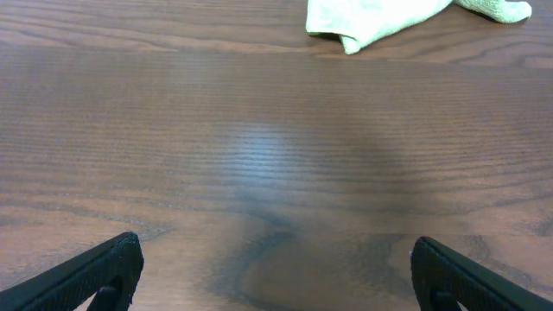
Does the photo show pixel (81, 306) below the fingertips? Yes.
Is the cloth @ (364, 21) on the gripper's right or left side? Going by the photo, right.
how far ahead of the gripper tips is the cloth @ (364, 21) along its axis The cloth @ (364, 21): 24.5 cm.
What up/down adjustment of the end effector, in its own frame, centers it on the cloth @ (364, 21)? Move 7.7 cm up.
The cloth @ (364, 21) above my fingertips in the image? Yes.
